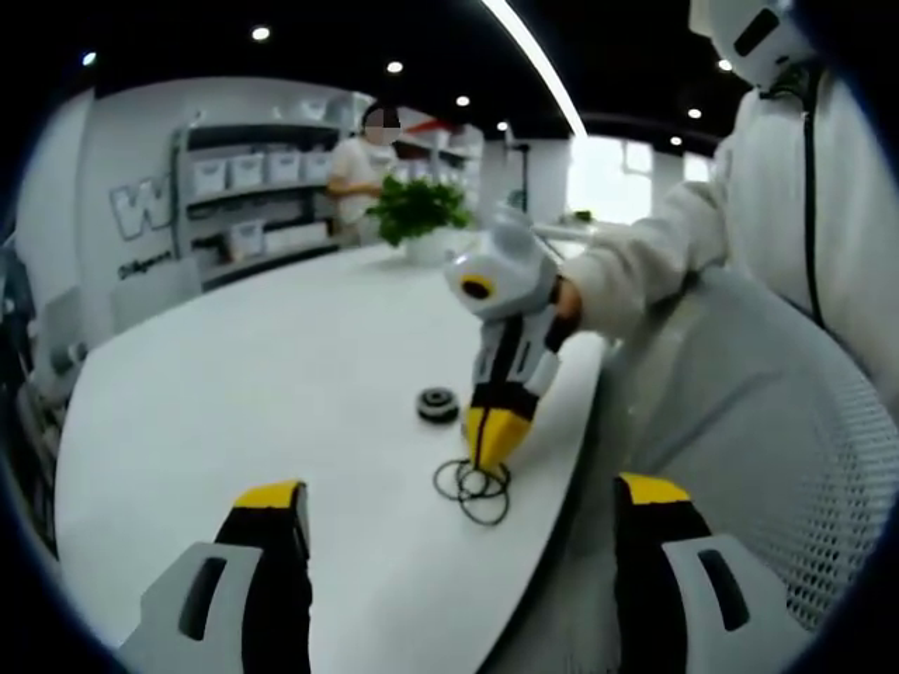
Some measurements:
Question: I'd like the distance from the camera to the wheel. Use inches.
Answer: About 11.3 inches

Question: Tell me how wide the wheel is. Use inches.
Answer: About 1.6 inches

